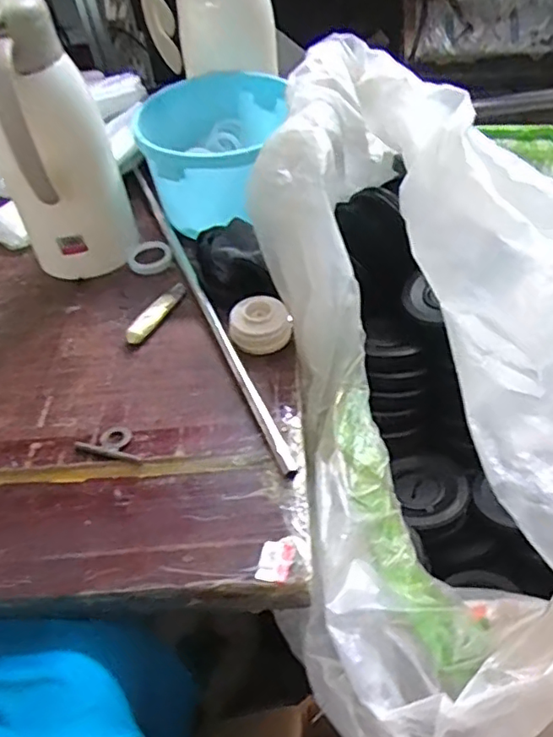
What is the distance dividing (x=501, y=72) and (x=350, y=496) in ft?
5.361

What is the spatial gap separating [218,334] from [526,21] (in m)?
1.859

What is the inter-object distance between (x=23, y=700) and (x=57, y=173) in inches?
18.78

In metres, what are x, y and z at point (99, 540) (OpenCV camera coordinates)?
(-0.155, 0.151, 0.492)

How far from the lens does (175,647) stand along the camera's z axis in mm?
835

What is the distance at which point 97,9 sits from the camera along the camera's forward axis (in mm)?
1082

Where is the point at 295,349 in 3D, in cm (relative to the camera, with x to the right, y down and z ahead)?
(2.0, -1.8, 62.1)

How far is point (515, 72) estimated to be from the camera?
172.8 centimetres

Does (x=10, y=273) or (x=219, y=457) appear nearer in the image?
(x=219, y=457)

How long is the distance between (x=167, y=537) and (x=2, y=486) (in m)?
0.167

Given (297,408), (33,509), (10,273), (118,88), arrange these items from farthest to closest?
(118,88) > (10,273) > (297,408) > (33,509)

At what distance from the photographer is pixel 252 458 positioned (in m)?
0.536

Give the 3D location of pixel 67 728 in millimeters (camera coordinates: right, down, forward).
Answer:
(-164, 284, 429)

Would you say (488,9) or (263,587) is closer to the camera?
(263,587)

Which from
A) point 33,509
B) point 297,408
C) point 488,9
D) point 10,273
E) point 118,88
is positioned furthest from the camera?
point 488,9

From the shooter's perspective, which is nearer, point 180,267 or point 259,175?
point 259,175

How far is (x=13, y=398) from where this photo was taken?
58.0 cm

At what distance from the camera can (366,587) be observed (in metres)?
0.473

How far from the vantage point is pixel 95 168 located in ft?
2.066

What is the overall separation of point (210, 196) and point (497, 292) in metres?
0.327

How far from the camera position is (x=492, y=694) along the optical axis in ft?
1.250

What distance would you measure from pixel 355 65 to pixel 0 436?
0.546 metres

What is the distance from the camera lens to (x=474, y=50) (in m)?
1.889
